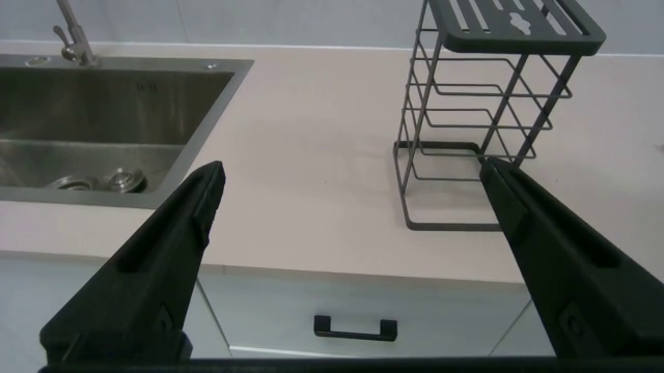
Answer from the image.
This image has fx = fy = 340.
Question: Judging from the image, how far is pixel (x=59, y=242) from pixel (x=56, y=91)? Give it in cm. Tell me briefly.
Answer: About 50.8 cm apart.

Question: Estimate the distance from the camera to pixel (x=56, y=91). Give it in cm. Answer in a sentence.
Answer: That's 69.6 cm.

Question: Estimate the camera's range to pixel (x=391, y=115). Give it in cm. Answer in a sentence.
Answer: I'd say 54.1 cm.

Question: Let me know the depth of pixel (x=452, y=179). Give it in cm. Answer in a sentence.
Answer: I'd say 41.1 cm.

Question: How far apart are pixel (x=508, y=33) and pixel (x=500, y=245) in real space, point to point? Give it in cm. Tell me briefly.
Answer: ~20.9 cm

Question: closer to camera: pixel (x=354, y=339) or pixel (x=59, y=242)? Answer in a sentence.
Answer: Pixel (x=59, y=242) is the nearer one.

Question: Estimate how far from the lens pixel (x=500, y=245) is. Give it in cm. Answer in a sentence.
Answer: It's about 35.5 cm away.

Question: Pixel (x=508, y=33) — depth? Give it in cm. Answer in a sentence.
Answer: The depth is 24.7 cm.

